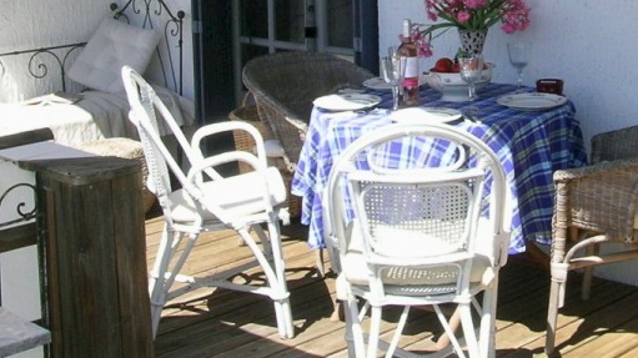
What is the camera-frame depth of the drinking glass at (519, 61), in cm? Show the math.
Opposite edges: (518, 37), (518, 85)
Actual size parallel to the image plane ≈ 19.1 cm
Size in pixels = 85 - 37 = 48 px
Focal length ≈ 1230 px
Depth = focal length × actual size / size in pixels = 1230 × 19.1 / 48 = 489.4 cm
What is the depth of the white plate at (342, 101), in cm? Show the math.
Opposite edges: (313, 101), (380, 101)
Actual size parallel to the image plane ≈ 26.4 cm
Size in pixels = 380 - 313 = 67 px
Depth = focal length × actual size / size in pixels = 1230 × 26.4 / 67 = 484.7 cm
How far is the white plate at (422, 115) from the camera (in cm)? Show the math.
Opposite edges: (391, 114), (463, 117)
Actual size parallel to the image plane ≈ 26.2 cm
Size in pixels = √((463 - 391)² + (117 - 114)²) = 72 px
Depth = focal length × actual size / size in pixels = 1230 × 26.2 / 72 = 447.6 cm
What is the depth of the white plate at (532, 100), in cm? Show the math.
Opposite edges: (497, 100), (568, 100)
Actual size parallel to the image plane ≈ 27.0 cm
Size in pixels = 568 - 497 = 71 px
Depth = focal length × actual size / size in pixels = 1230 × 27.0 / 71 = 467.7 cm
